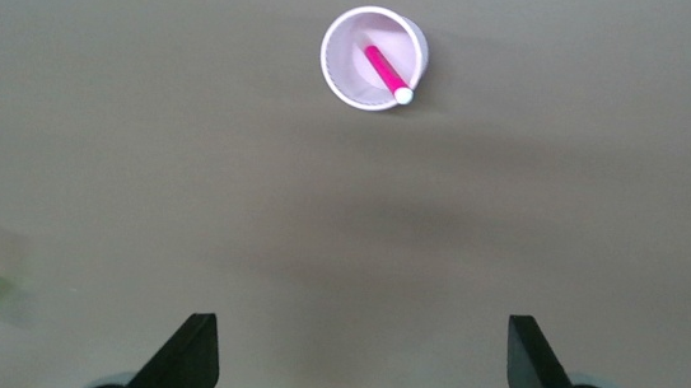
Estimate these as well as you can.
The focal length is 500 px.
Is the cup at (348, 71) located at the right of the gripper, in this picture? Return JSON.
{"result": false}
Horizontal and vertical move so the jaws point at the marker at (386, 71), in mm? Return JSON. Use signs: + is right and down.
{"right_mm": 1, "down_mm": -99}
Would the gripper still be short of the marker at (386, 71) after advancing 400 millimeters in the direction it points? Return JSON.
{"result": false}
